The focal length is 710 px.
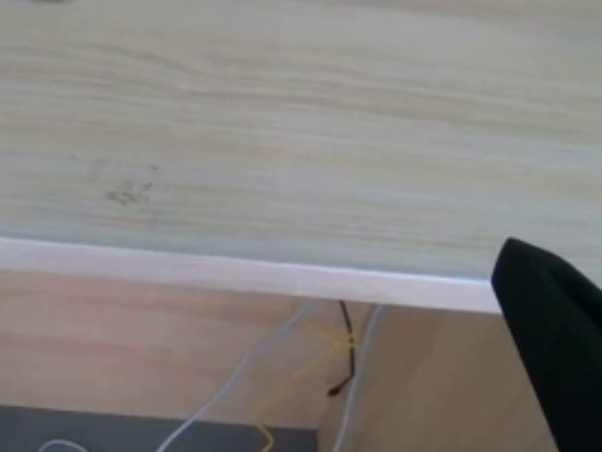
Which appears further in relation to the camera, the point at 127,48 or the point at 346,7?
the point at 346,7

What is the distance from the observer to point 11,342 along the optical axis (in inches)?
41.01

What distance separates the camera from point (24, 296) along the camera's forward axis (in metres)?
0.975

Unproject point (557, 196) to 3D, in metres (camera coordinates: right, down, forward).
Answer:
(0.116, -0.012, 0.351)

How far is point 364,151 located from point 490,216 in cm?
6.4

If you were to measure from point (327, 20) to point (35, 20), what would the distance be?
16.5cm

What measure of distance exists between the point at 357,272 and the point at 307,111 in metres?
0.105

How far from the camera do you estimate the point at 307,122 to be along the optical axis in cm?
35.8

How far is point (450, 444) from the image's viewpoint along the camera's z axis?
756 millimetres

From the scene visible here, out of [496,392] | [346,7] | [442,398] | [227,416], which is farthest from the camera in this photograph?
[227,416]

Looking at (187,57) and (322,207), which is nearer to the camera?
(322,207)

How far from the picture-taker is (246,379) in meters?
1.135

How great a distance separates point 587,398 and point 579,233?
23.9cm

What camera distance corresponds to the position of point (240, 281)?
0.290 meters

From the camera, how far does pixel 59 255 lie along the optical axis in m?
0.275

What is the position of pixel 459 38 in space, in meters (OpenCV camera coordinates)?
(0.090, -0.107, 0.442)

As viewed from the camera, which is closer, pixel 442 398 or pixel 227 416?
pixel 442 398

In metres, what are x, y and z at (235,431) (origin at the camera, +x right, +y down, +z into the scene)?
(-0.108, 0.362, 1.230)

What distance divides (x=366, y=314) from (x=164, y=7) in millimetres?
675

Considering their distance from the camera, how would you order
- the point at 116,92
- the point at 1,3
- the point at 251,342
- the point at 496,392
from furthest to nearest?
the point at 251,342
the point at 496,392
the point at 1,3
the point at 116,92

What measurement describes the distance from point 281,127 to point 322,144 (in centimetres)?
2.2

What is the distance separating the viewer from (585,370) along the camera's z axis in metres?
0.112

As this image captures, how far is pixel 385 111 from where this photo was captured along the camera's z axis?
0.377 m
